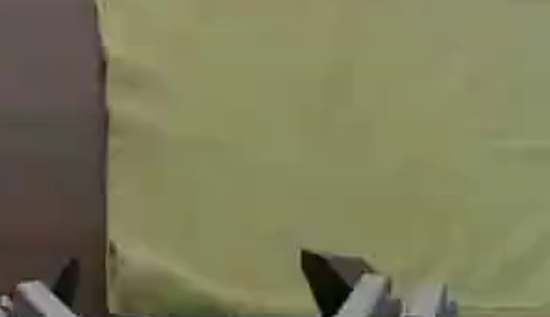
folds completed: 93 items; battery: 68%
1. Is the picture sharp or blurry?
The picture is rather blurry, with little fine detail.
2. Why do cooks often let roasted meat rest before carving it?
Resting helps the meat hold on to its juices when it is cut.
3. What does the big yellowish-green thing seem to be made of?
Fabric
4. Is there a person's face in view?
No, there isn't.
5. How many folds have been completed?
93 items have been folded so far.
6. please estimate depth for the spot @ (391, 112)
0.433 metres.
